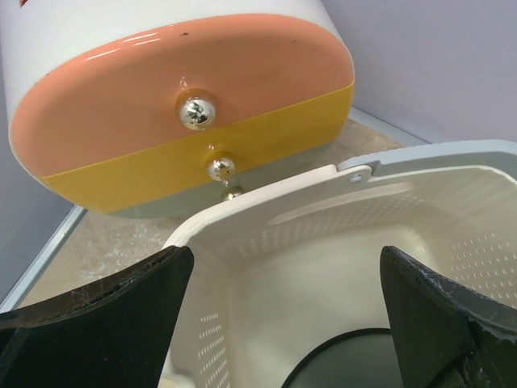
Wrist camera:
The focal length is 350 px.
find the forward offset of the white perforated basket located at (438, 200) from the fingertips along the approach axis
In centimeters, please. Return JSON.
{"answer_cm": 12}
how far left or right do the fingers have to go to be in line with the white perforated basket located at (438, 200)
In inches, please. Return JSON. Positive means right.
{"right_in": 5}
